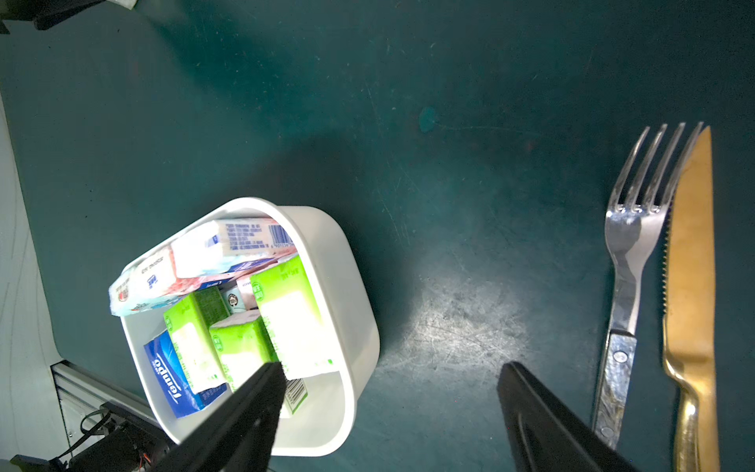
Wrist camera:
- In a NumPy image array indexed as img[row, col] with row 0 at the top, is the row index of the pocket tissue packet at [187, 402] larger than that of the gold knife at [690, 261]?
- Yes.
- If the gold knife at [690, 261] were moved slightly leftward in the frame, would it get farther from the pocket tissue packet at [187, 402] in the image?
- No.
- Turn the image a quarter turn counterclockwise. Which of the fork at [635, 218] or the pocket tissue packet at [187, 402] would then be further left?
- The fork.
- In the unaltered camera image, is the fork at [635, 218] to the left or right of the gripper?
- Right.
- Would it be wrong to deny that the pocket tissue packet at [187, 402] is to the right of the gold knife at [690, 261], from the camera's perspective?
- No.
